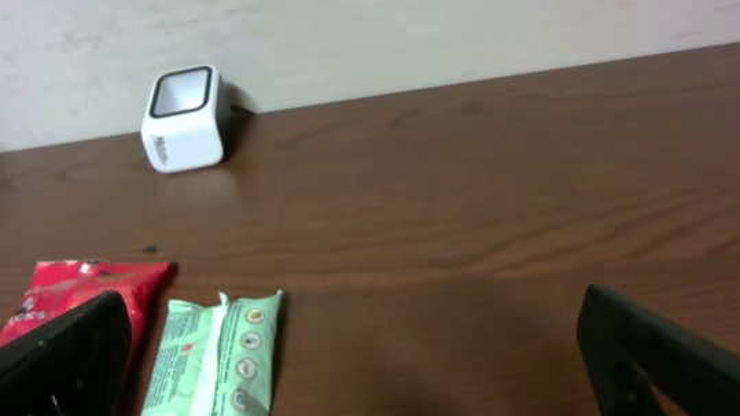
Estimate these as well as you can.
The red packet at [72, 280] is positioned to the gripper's left.
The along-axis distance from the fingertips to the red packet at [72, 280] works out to 20 centimetres.
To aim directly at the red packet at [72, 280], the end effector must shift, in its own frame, down.
